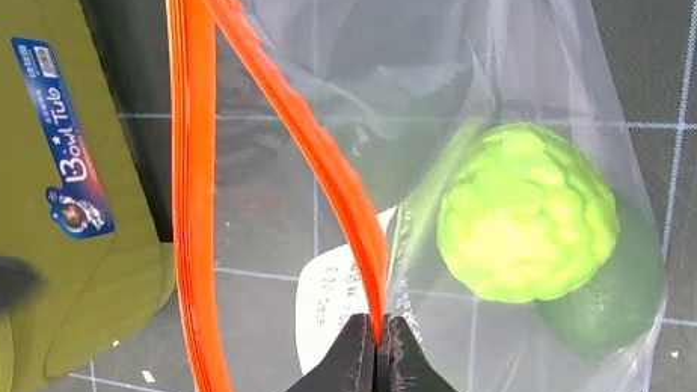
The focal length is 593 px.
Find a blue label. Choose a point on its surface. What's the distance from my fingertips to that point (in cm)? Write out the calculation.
Where the fingertips would meet: at (377, 327), depth ≈ 14.9 cm
Blue label: at (63, 137), depth ≈ 34.2 cm
Ahead = object depth - fingertip depth = 34.2 - 14.9 = 19.3 cm
Right of the fingertips ≈ -18.8 cm
Down from the fingertips ≈ -8.7 cm
Straight-line distance = sqrt(ahead^2 + right^2 + down^2) = sqrt(19.3^2 + (-18.8)^2 + (-8.7)^2) = 28.3 cm
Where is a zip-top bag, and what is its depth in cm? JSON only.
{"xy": [568, 60], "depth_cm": 32.0}
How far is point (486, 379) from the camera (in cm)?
37.6
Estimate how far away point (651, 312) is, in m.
0.334
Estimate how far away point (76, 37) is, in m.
0.375
